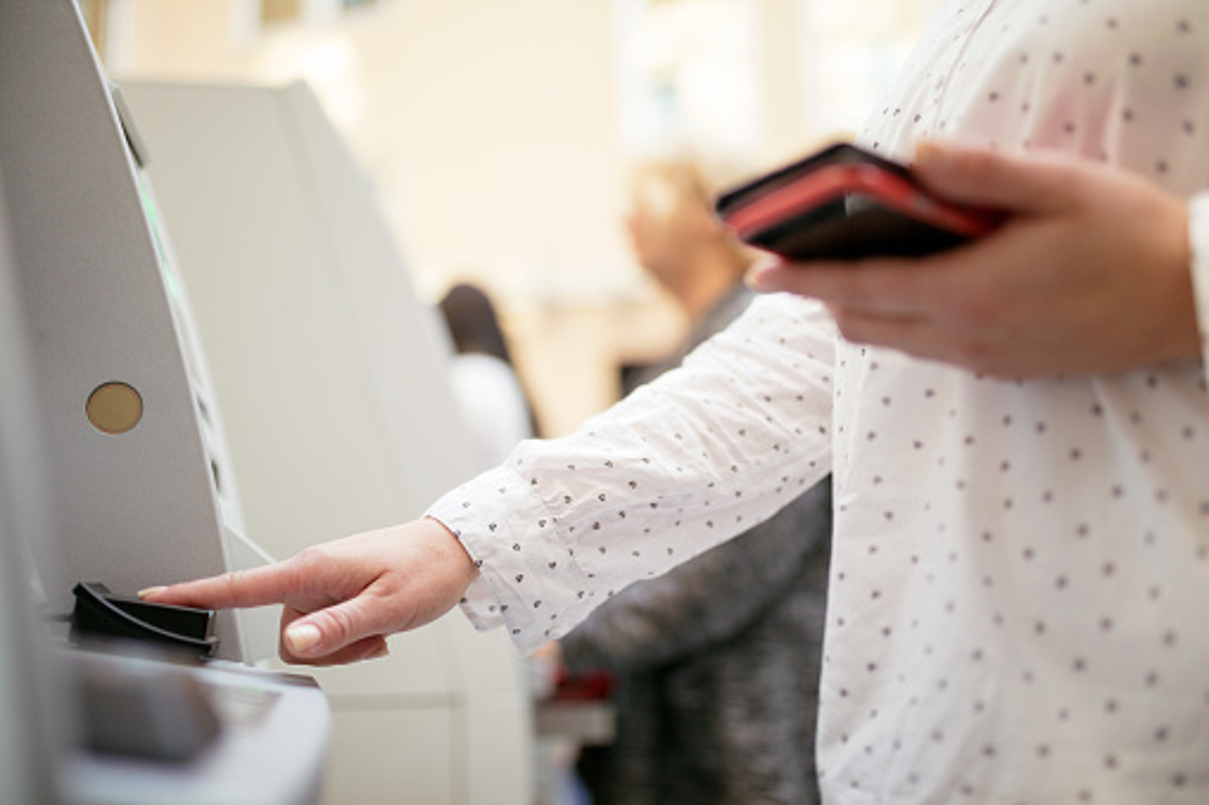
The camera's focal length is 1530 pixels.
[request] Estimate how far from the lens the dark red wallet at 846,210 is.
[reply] about 616 millimeters
